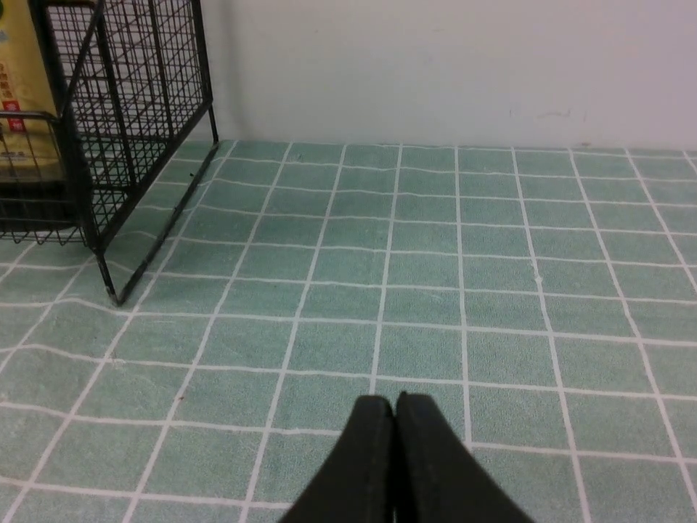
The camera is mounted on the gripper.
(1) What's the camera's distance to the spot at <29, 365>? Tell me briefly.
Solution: Roughly 35.6cm.
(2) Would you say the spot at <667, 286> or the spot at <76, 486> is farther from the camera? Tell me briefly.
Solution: Probably the spot at <667, 286>.
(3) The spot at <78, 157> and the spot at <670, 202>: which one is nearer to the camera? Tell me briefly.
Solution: The spot at <78, 157>, by the look of it.
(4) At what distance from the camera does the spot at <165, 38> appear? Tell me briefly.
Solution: 50.6cm from the camera.
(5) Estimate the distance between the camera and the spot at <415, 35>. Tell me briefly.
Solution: Somewhere near 51.5cm.
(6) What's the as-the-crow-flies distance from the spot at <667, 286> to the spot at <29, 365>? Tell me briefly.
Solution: The distance is about 36.5cm.
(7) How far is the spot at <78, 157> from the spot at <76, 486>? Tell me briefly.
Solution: About 16.4cm, straight-line.
